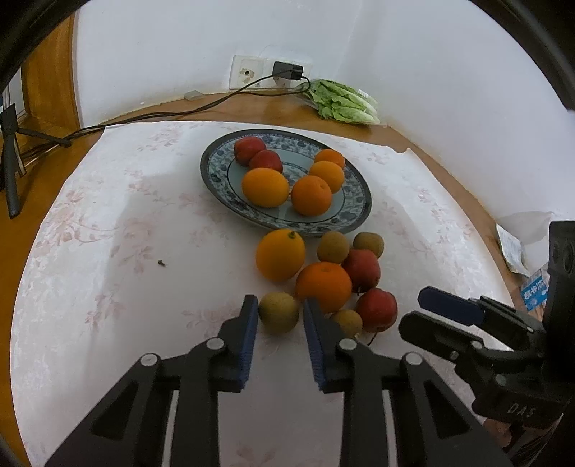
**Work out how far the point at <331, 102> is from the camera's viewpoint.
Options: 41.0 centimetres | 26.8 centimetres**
41.0 centimetres

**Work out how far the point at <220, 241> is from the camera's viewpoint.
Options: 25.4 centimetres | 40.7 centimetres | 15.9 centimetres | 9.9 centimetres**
15.9 centimetres

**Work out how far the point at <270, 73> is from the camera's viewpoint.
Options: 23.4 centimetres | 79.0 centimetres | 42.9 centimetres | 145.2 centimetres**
42.9 centimetres

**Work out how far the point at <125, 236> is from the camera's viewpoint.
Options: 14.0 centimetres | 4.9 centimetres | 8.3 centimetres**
14.0 centimetres

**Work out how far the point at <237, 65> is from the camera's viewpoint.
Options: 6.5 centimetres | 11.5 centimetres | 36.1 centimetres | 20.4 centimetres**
36.1 centimetres

